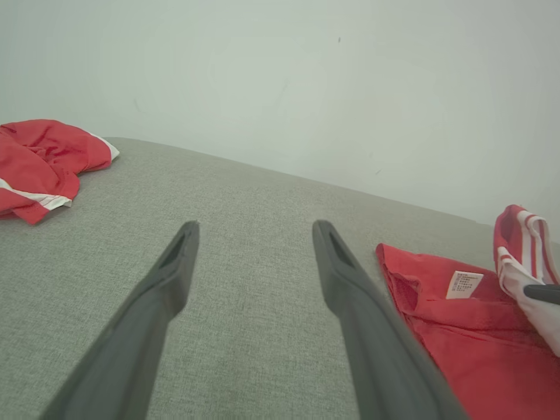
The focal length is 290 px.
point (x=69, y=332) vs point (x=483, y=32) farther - Point (x=483, y=32).
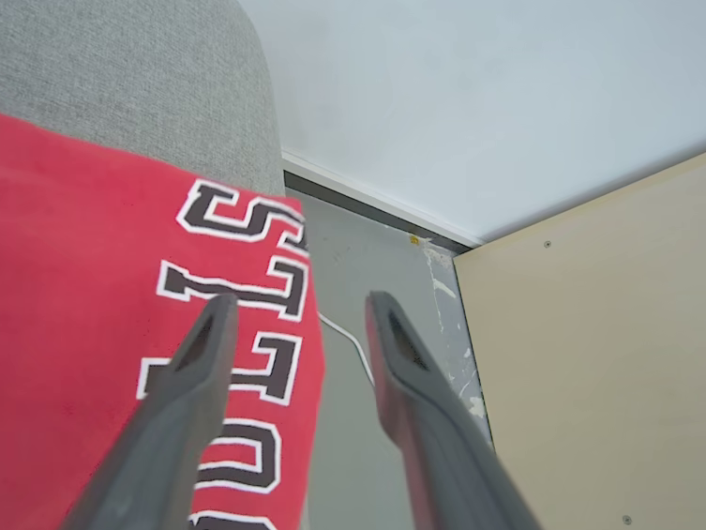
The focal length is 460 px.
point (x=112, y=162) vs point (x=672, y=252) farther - Point (x=672, y=252).
